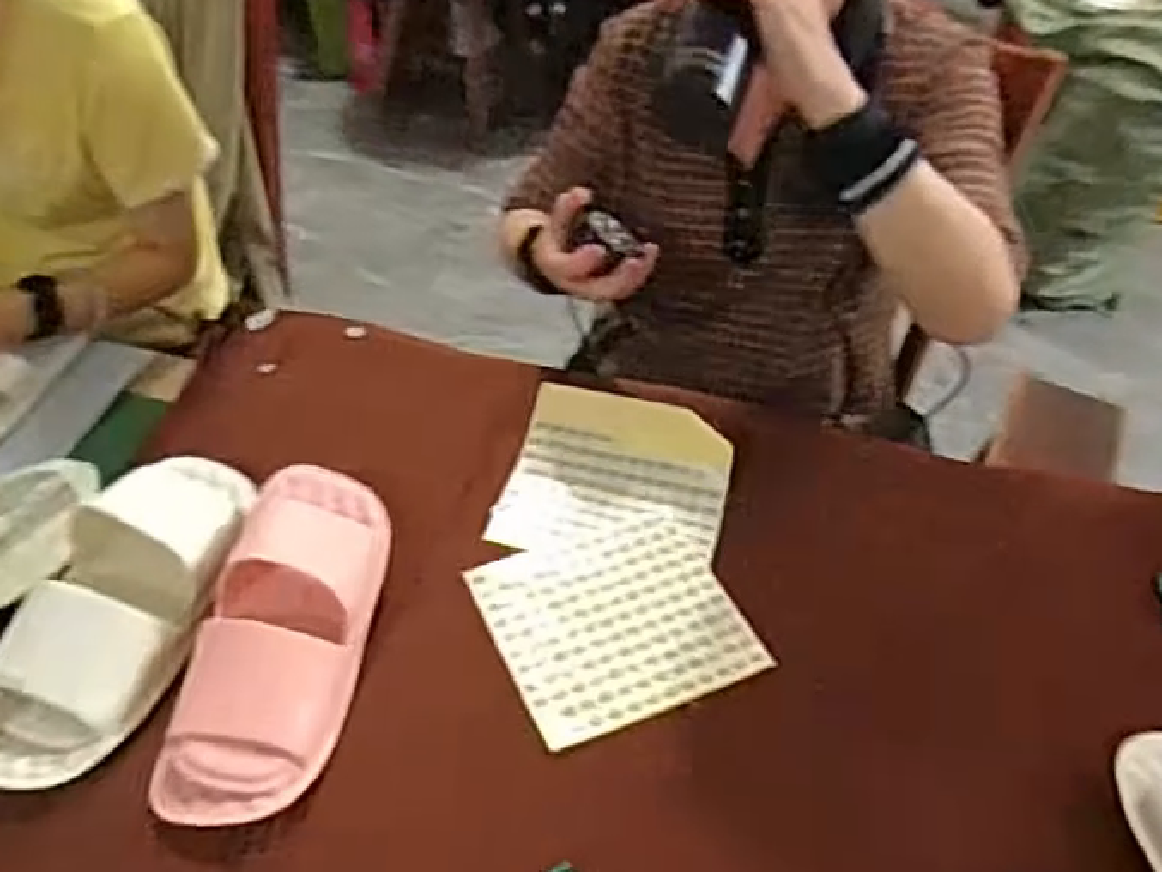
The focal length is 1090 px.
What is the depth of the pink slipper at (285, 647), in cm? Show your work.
Edge pixels: (339, 473), (219, 829)
Real size across the view ≈ 24.8 cm
Size in pixels = √((339 - 219)² + (829 - 473)²) = 376 px
Distance from the camera = focal length × real size / size in pixels = 1090 × 24.8 / 376 = 71.9 cm
